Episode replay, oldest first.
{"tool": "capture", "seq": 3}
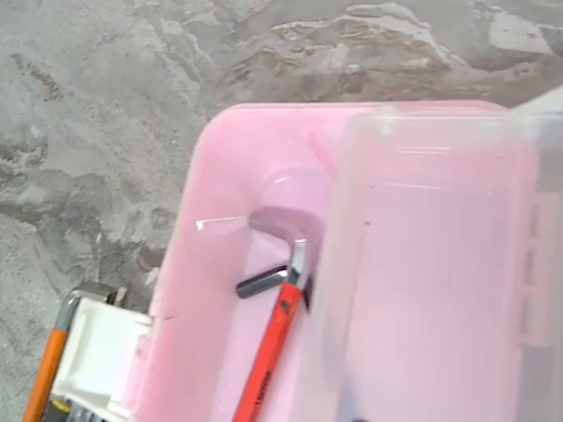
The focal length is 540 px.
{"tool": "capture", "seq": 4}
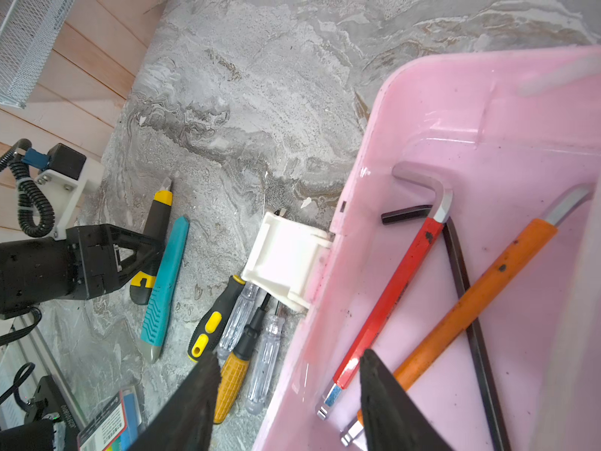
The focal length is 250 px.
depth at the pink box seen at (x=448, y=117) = 17.8 centimetres
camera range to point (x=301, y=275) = 16.0 centimetres
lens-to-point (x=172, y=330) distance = 28.5 centimetres
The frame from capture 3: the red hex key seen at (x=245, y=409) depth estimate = 28.5 centimetres
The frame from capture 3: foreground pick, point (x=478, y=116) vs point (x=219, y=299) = point (x=478, y=116)
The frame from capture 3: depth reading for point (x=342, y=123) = 25.9 centimetres
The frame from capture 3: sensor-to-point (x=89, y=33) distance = 47.9 centimetres
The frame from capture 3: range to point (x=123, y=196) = 39.3 centimetres
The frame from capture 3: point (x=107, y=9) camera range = 47.9 centimetres
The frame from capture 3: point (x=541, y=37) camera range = 30.4 centimetres
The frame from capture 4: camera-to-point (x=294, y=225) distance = 17.3 centimetres
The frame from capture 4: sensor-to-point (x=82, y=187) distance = 24.6 centimetres
